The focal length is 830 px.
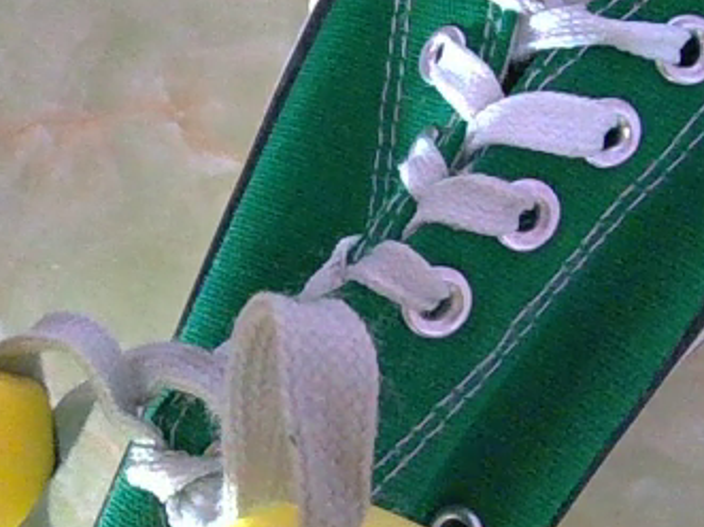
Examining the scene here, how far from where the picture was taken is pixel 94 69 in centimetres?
19.0

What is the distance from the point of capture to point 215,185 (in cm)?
17.7

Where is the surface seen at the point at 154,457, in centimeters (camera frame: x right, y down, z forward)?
(-2.5, 2.4, 10.5)

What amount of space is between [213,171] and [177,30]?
1.41 inches

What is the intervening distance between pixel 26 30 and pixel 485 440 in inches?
5.96

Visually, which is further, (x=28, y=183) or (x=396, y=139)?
(x=28, y=183)

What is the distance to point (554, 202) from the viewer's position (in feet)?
0.37

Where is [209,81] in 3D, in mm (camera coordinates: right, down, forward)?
(-32, -41, 181)

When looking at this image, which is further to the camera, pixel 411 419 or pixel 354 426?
pixel 411 419

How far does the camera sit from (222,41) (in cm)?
18.2

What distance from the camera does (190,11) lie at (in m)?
0.19

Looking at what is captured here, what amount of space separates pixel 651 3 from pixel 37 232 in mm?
138

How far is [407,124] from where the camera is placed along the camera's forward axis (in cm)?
13.8

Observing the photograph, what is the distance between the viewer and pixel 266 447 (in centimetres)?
8.3

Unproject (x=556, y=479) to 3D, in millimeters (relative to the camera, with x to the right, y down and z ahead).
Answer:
(28, 30, 120)

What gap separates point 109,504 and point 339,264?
4.5 centimetres

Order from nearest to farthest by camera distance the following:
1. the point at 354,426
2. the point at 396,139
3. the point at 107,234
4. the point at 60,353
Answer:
the point at 354,426 → the point at 60,353 → the point at 396,139 → the point at 107,234

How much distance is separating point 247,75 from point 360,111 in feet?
0.16

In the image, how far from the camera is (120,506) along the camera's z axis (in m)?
0.11

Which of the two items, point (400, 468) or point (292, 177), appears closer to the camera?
point (400, 468)

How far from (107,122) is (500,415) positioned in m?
0.12

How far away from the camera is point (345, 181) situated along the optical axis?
0.14m

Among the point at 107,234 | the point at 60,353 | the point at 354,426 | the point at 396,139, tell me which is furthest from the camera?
the point at 107,234
